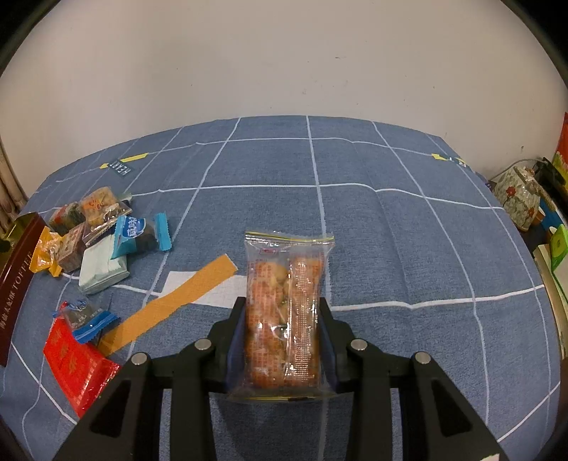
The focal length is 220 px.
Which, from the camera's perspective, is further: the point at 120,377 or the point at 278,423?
the point at 278,423

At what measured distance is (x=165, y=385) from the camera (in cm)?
6.2

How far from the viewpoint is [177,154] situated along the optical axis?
0.941 feet

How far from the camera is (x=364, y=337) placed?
11.3 cm

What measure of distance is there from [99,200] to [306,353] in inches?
9.11

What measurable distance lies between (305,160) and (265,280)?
0.590 feet

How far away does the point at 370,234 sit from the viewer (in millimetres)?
165

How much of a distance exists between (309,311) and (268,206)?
11.3 centimetres

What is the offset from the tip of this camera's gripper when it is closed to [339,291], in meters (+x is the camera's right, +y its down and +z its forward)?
(0.037, -0.007, 0.006)

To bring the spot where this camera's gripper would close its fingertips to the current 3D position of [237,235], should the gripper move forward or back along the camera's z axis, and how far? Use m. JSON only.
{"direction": "forward", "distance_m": 0.042}

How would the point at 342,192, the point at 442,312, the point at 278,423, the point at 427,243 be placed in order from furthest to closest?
the point at 342,192
the point at 427,243
the point at 442,312
the point at 278,423

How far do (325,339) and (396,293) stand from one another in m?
0.07

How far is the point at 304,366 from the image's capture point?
94 mm

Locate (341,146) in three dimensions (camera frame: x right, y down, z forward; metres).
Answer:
(0.084, -0.136, 0.269)

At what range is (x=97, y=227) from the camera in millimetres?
152

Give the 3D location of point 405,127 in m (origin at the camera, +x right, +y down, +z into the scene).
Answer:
(0.252, -0.239, 0.339)

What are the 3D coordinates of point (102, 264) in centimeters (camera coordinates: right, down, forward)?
(-14.7, 1.6, 13.6)

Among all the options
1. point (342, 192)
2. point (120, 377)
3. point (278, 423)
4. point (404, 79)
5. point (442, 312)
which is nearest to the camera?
point (120, 377)

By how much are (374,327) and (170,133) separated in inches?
18.24

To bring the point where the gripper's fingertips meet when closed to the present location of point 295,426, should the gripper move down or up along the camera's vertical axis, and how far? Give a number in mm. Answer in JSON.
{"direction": "down", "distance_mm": 57}

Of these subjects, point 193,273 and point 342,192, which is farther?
point 342,192

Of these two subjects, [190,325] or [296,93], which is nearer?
[190,325]

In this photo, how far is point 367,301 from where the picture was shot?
0.13m

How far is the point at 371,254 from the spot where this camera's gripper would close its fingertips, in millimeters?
76

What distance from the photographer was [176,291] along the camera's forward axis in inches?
5.47

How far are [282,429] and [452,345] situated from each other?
4.66 inches

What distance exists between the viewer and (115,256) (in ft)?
0.46
